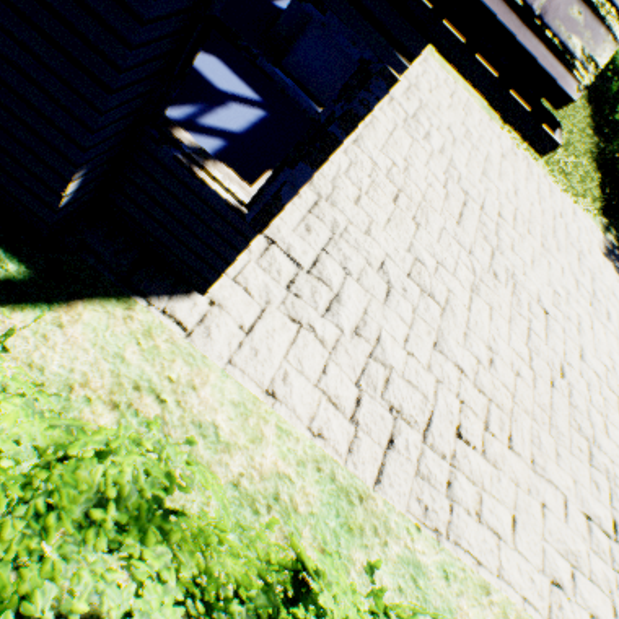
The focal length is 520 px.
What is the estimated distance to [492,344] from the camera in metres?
6.89

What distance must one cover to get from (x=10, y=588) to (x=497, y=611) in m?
4.46

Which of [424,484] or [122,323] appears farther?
[424,484]

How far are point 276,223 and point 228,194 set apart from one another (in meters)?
1.74

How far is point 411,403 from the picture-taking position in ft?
17.9

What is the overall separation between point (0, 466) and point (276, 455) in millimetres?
2636

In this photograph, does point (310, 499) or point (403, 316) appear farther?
point (403, 316)

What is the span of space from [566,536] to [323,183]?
4.97 meters

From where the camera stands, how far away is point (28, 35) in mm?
2951

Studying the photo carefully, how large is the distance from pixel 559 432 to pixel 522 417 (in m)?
0.77

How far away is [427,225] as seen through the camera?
293 inches

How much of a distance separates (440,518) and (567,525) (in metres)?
2.07

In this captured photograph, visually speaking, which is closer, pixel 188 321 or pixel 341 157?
pixel 188 321

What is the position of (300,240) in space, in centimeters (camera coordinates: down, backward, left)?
(-77, -568, 8)

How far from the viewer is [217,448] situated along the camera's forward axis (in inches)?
159

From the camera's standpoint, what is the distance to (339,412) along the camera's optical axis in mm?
4851

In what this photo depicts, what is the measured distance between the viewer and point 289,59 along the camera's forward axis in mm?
6971

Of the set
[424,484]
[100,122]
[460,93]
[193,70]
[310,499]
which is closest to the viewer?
[100,122]

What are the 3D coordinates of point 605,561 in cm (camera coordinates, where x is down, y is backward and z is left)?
(290, -602, -344)

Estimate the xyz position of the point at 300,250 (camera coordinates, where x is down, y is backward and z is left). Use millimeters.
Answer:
(-655, -5607, 80)

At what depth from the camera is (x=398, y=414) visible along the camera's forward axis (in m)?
5.26

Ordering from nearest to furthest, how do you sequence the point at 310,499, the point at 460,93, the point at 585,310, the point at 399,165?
the point at 310,499 < the point at 399,165 < the point at 585,310 < the point at 460,93

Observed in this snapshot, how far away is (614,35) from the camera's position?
2100mm
